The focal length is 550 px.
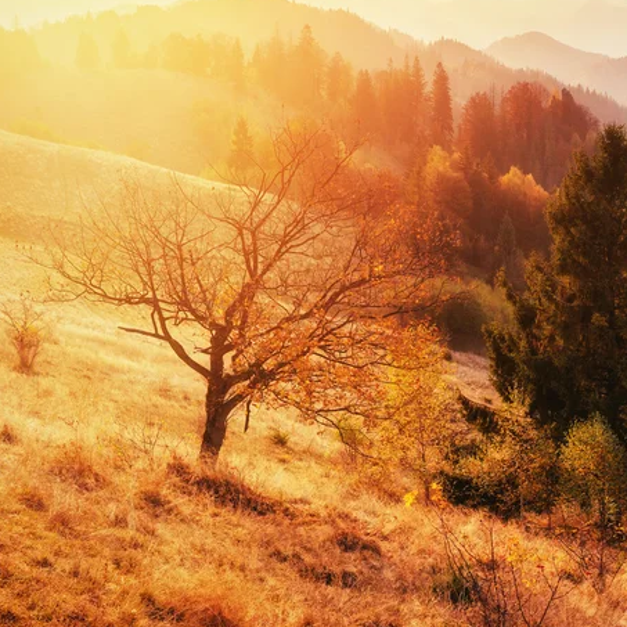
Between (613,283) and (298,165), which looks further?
(613,283)

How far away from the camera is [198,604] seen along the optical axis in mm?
6204

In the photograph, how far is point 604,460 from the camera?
1955 cm

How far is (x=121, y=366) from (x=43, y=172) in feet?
142

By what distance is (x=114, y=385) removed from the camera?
22.3 meters

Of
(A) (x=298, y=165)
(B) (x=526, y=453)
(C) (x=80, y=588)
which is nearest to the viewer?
(C) (x=80, y=588)

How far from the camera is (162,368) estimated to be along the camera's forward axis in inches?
1146

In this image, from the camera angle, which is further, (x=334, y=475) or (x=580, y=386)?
(x=580, y=386)

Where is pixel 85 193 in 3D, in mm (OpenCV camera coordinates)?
(-24146, -12732, 57319)

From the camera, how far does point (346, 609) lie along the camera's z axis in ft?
24.1

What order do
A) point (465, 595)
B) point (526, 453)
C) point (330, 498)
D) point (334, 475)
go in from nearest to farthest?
point (465, 595)
point (330, 498)
point (334, 475)
point (526, 453)

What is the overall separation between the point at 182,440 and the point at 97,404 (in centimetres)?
524

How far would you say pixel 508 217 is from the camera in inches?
2848

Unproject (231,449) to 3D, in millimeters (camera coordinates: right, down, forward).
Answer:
(-2726, 4498, 18468)

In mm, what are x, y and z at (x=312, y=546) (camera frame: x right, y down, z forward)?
(-31, 3946, 9543)

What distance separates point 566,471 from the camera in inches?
810

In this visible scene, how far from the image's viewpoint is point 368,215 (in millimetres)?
11717

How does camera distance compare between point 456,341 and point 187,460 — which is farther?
point 456,341

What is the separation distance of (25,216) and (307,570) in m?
51.3

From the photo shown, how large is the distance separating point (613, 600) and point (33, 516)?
9.54 metres

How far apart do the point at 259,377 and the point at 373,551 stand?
3791 mm

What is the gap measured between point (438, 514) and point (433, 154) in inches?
2768

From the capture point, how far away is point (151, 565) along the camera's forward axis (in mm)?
6899
